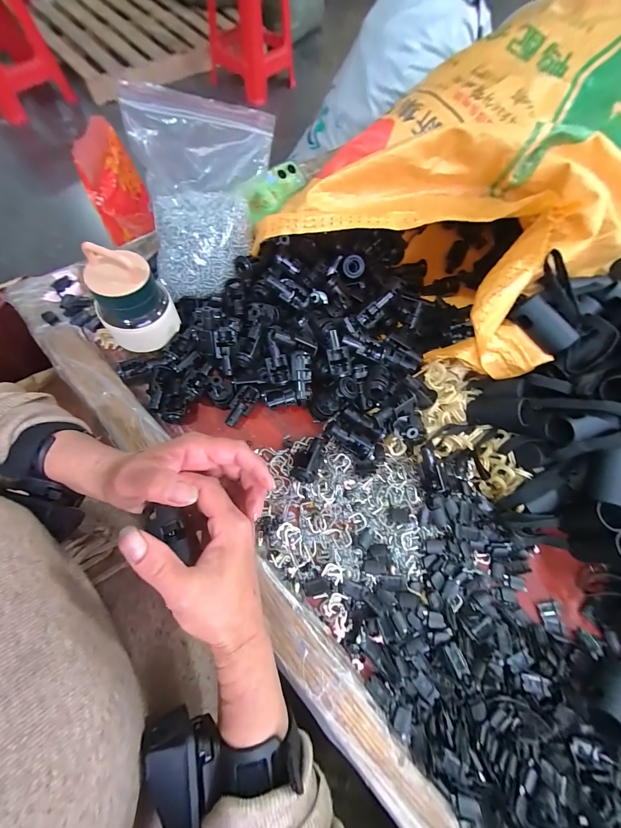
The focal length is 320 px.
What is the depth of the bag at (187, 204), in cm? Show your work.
Edges: (179, 90), (179, 299)
True span ~ 24.7 cm
Apparent span = 299 - 90 = 209 px
Depth = focal length * true span / apparent span = 320 * 24.7 / 209 = 37.8 cm
